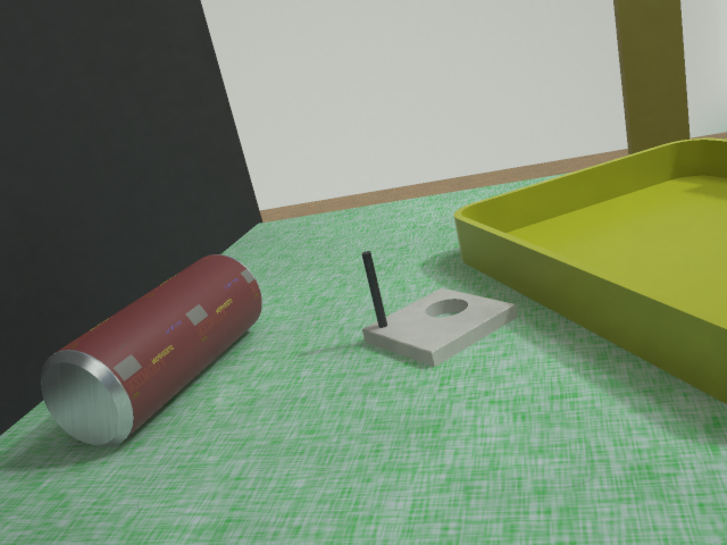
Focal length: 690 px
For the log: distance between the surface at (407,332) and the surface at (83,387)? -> 161 millimeters
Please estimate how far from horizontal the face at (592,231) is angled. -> 0 deg
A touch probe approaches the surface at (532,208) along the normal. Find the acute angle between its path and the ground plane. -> 0 deg
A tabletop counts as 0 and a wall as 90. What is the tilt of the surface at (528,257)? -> 90 deg
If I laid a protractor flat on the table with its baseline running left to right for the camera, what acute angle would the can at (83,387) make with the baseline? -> 68 deg
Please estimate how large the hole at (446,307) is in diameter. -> 24 millimeters
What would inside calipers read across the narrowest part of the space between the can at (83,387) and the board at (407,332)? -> 75 millimeters
